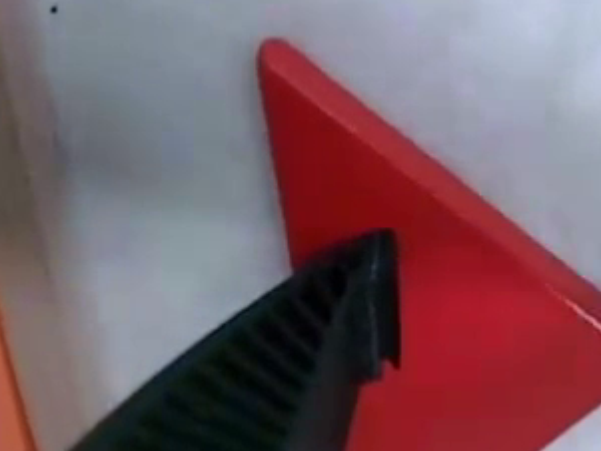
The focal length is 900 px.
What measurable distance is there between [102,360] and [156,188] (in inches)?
1.47

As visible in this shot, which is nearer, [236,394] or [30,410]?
[236,394]

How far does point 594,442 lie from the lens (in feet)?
0.496

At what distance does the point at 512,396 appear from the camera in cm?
14.1

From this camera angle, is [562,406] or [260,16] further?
[562,406]

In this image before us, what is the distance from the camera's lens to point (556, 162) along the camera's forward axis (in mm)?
121

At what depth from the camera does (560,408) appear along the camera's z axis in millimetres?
140

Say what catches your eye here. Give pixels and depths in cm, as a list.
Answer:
- red triangle [418,354]: 14.0 cm

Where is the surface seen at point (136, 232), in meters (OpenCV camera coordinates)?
(-0.024, 0.001, 0.143)

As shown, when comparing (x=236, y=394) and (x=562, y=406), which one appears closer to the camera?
(x=236, y=394)

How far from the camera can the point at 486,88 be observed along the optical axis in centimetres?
11.7

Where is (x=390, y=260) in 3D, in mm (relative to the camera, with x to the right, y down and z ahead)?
(12, 5, 127)

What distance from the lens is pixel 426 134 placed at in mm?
123

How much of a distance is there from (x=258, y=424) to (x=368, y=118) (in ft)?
0.143

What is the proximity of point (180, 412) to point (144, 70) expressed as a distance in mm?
49

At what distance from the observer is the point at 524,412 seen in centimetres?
14.2

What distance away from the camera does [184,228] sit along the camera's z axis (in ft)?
0.461
